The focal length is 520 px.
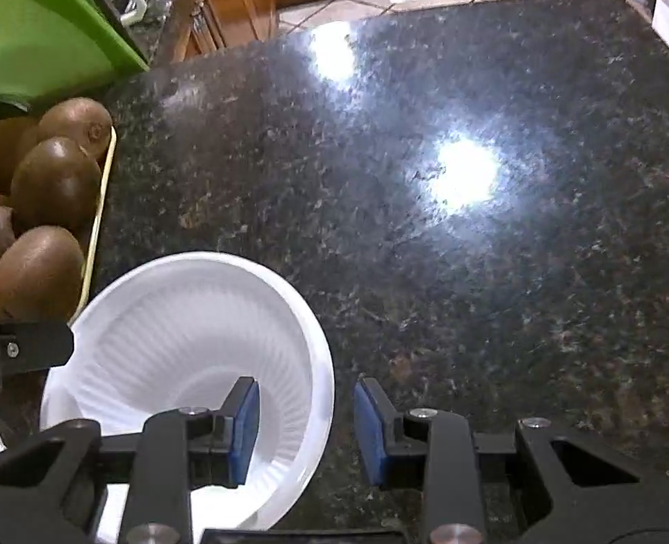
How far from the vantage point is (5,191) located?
0.342m

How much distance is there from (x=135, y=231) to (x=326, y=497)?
21.4 cm

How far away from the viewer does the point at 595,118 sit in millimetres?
307

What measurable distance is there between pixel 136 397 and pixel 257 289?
89 millimetres

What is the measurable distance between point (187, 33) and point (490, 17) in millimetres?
707

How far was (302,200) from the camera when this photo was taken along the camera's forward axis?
31.5 cm

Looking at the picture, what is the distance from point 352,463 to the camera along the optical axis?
0.228 m

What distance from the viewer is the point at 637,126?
297 mm

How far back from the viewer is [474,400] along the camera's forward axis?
233mm

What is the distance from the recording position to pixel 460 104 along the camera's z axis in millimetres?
334

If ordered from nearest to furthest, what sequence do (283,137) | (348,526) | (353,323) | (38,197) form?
(348,526), (353,323), (38,197), (283,137)

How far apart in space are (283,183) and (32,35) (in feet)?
0.953

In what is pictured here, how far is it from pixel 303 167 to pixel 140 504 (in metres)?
0.285

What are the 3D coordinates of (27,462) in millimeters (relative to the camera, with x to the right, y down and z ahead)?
(-51, 32, 72)

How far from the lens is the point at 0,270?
10.45 inches

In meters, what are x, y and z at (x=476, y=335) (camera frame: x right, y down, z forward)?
(0.070, 0.031, 0.250)

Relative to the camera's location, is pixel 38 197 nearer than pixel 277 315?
No

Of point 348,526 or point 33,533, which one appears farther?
point 348,526

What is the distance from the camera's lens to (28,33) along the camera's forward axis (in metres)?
0.370

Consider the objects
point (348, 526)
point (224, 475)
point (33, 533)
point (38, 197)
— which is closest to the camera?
point (33, 533)

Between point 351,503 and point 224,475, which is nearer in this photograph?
point 224,475

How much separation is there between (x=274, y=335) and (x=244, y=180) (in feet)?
0.481

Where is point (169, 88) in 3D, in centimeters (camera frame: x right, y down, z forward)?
(-14.1, -15.8, 41.2)
